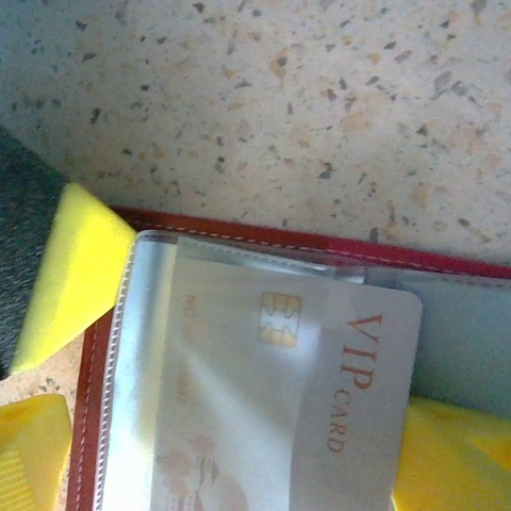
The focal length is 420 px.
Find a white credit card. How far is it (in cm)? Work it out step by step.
Pixel: (289, 369)
Endpoints: (162, 383), (404, 413)
Apparent span = sqrt((404 - 162)^2 + (413 - 383)^2) = 244 px
Actual span ≈ 5.3 cm
Depth = focal length * actual span / apparent span = 420 * 5.3 / 244 = 9.1 cm
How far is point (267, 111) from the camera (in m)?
0.093
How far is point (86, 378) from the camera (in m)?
0.115
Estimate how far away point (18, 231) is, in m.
0.064
